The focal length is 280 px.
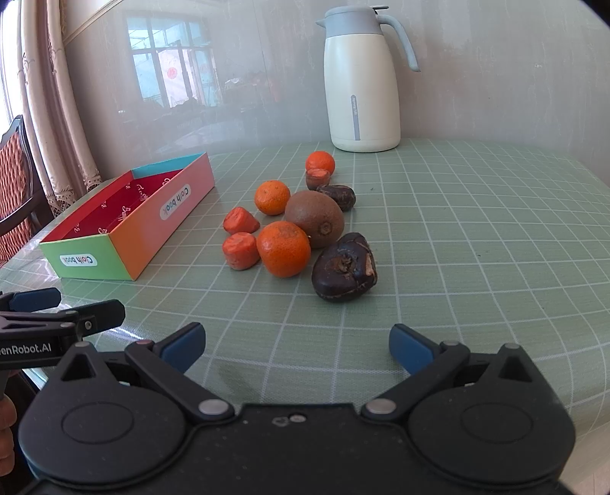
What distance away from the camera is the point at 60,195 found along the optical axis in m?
0.615

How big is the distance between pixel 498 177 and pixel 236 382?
1.336 ft

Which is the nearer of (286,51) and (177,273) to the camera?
(177,273)

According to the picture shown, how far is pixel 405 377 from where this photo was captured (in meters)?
0.131

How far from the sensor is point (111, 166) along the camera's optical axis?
0.708 meters

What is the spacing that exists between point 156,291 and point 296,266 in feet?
0.423

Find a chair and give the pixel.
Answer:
(15, 190)

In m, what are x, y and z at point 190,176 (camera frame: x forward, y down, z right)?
(0.349, -0.110, -0.145)

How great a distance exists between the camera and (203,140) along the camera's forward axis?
0.620 metres

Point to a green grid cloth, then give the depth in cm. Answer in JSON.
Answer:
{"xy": [476, 228], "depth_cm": 23.3}

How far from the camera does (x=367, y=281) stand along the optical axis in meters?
0.178

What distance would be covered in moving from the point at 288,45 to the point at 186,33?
0.251 m

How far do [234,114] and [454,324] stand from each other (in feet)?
1.985

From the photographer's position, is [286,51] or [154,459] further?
[286,51]

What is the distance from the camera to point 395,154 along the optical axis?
1.381ft

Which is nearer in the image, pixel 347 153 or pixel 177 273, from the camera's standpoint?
pixel 177 273

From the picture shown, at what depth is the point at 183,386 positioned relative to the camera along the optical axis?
0.062 metres

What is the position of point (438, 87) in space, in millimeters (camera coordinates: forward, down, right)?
(437, -339, 276)

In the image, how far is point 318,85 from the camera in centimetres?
50.0

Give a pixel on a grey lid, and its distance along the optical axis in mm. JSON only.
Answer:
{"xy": [351, 22], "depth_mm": 324}

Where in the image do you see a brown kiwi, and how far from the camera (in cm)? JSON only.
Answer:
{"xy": [314, 217], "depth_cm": 22.0}
